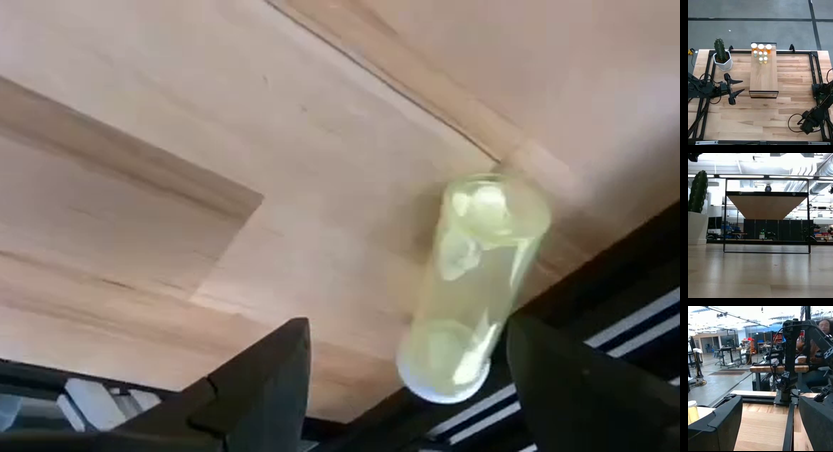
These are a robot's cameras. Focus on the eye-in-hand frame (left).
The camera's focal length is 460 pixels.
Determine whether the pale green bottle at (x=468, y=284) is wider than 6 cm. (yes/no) no
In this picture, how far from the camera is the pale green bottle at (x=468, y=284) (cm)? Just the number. 11
